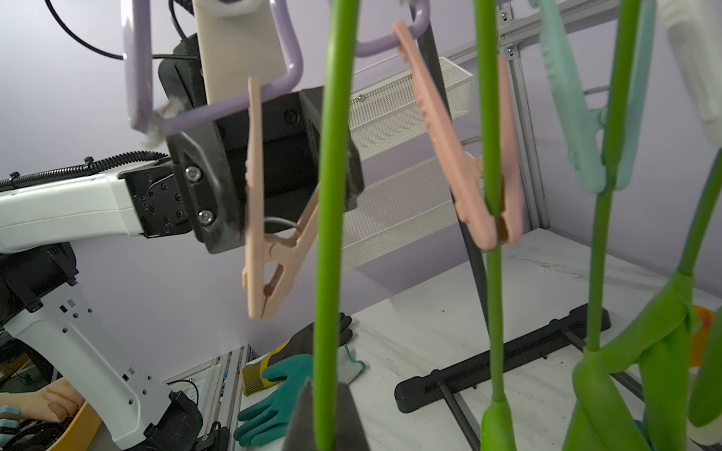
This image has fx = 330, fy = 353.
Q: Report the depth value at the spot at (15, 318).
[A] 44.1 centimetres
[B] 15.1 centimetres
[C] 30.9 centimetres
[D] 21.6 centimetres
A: C
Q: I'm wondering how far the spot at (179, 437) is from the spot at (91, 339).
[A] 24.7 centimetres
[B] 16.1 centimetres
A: B
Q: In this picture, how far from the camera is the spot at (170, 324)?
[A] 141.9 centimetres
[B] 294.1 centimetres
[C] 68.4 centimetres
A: C
